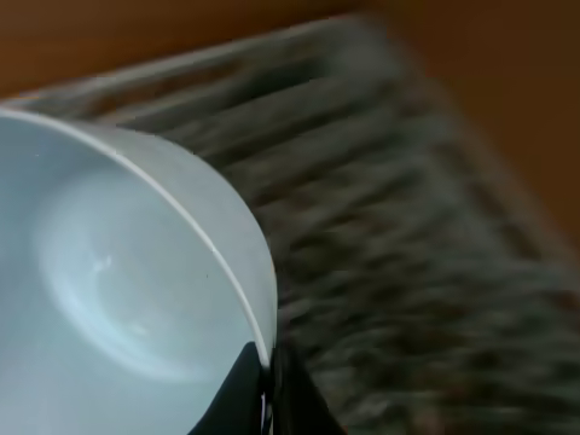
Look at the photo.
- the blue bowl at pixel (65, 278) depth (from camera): 5.5 in
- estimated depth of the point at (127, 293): 5.6 in
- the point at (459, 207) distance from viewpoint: 16.9 in
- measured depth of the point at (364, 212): 15.2 in
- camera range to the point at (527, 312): 15.7 in
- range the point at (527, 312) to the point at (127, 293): 15.6 in
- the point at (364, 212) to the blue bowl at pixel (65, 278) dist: 11.5 in
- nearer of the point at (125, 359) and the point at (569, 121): the point at (125, 359)
